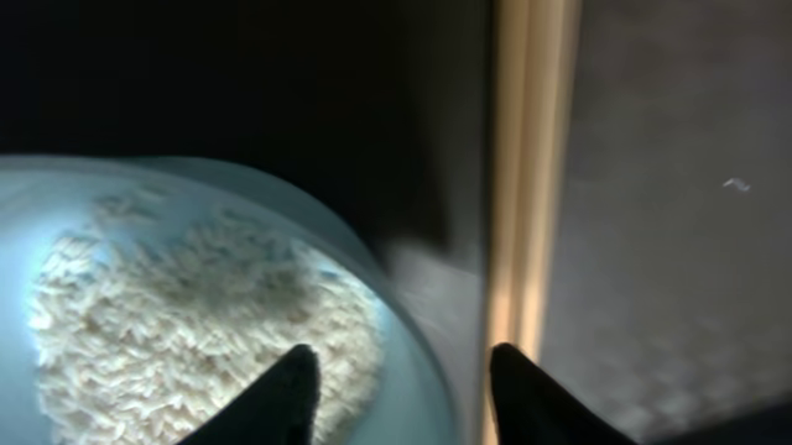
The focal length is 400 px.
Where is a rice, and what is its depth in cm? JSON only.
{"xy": [163, 323], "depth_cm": 10.4}
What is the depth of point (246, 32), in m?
0.091
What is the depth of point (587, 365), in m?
0.141
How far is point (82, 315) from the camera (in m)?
0.102
